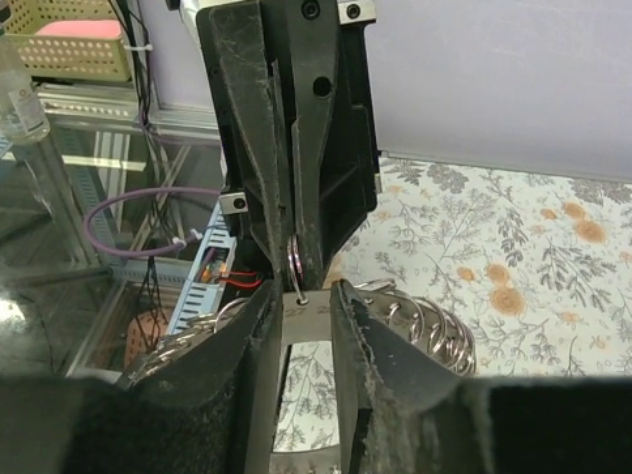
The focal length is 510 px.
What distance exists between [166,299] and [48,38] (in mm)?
564

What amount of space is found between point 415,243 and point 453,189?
12.5 cm

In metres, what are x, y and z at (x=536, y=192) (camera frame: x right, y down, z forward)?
(0.309, -0.062, 0.718)

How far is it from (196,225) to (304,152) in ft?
1.596

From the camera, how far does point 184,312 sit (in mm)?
555

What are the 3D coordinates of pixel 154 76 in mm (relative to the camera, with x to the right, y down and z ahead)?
(-253, -252, 792)

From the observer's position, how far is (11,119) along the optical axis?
72.0cm

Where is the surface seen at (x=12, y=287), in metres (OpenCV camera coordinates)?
(-0.344, 0.058, 0.572)

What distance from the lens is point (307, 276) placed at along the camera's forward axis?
17.3 cm

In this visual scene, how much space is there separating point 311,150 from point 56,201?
0.593 meters

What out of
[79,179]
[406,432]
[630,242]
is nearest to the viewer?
[406,432]

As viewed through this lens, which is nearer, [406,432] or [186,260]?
[406,432]

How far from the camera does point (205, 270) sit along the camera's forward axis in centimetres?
60.0

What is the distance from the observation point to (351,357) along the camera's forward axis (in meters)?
0.094

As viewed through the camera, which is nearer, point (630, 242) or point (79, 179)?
point (630, 242)

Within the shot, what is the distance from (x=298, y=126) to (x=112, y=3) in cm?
63.9

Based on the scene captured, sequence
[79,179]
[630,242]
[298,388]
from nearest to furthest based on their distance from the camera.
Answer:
[298,388] → [630,242] → [79,179]

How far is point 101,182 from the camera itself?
2.316 ft

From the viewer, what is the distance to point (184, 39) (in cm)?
74.3

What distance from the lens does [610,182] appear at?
740mm

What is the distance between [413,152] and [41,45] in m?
0.655

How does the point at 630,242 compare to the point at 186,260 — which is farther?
the point at 630,242

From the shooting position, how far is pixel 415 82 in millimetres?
746
